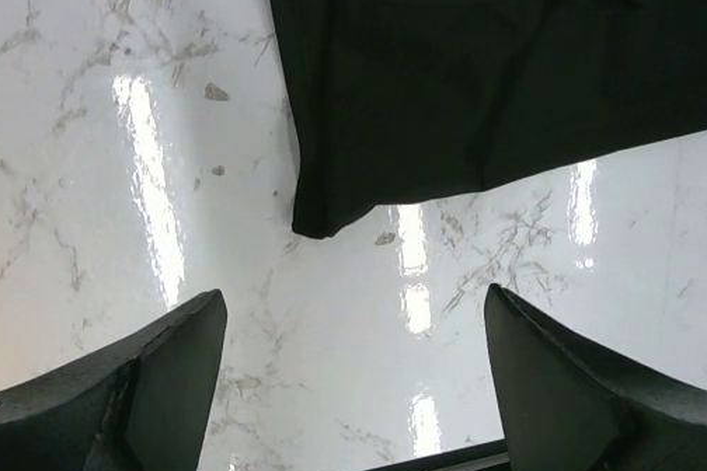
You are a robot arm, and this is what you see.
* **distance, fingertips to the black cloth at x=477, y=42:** 0.157 m
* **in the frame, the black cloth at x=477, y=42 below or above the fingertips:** above
